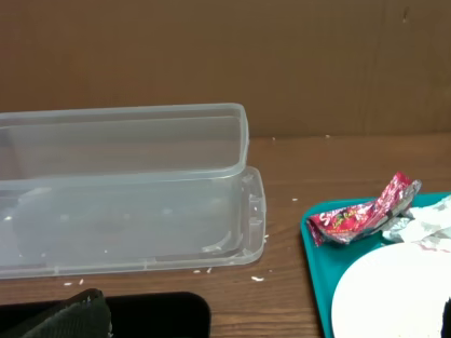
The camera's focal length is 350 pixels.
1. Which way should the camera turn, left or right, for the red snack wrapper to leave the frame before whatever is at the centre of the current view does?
left
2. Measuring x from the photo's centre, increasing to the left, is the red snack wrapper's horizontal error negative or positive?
negative
